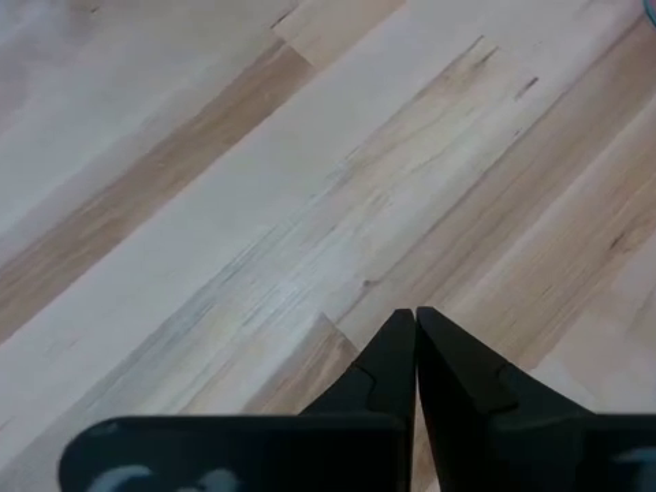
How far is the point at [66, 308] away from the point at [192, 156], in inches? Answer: ~3.6 inches.
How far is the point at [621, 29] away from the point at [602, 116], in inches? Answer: ~2.2 inches.
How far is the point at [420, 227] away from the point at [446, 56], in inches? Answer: ~3.8 inches.
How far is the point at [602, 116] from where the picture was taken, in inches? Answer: ~8.5 inches.
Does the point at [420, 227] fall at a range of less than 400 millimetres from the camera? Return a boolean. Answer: True
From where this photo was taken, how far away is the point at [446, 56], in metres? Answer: ~0.232 metres.
